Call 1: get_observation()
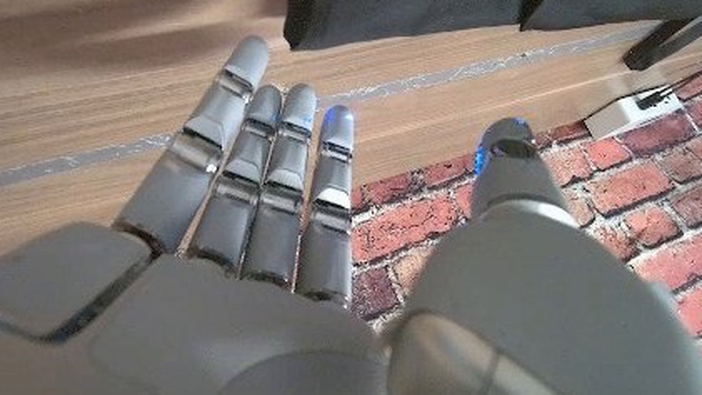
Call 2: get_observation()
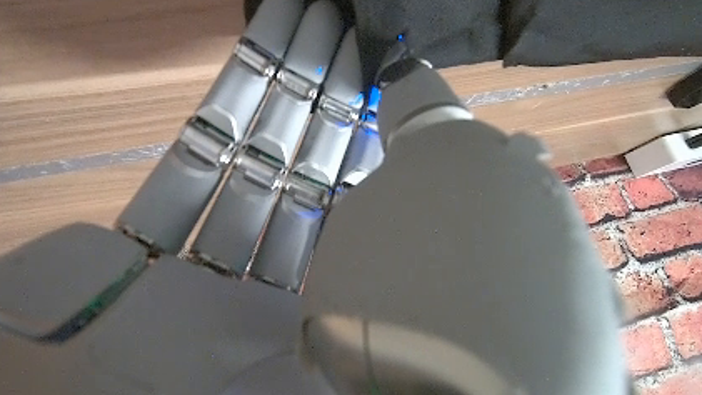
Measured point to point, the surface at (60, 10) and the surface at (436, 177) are 0.16 m apart.
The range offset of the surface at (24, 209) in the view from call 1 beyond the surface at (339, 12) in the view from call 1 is 0.09 m.
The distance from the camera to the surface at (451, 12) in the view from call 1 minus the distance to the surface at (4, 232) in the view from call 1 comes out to -0.06 m.
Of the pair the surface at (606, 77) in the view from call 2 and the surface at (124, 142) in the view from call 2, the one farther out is the surface at (606, 77) in the view from call 2.
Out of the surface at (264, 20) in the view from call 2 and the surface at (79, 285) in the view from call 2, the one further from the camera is the surface at (264, 20) in the view from call 2.
